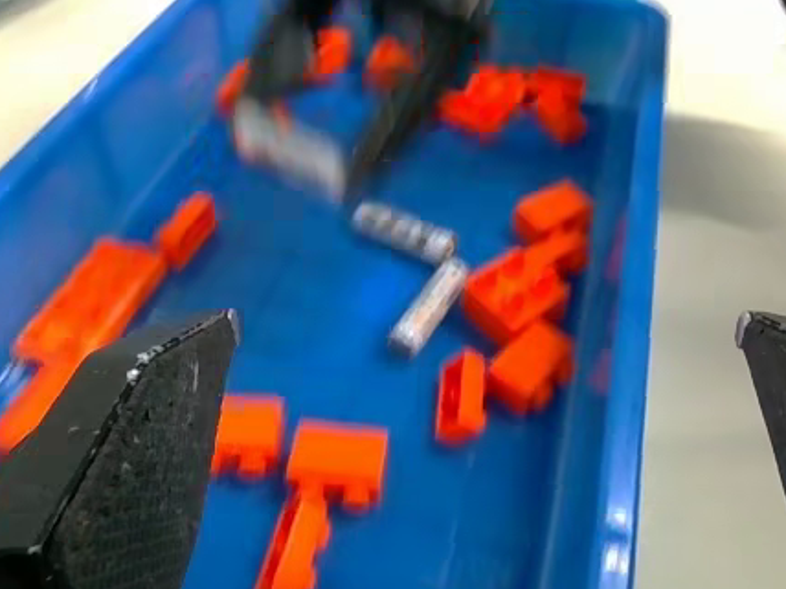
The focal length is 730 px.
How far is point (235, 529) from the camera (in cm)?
23.0
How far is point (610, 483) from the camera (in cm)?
19.0
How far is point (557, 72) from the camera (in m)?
0.398
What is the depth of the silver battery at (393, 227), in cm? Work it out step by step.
Real size: about 4.8 cm
Opposite edges: (354, 212), (455, 252)
Apparent size = sqrt((455 - 354)^2 + (252 - 212)^2) = 109 px
Distance from the camera = focal length * real size / apparent size = 730 * 4.8 / 109 = 32.1 cm
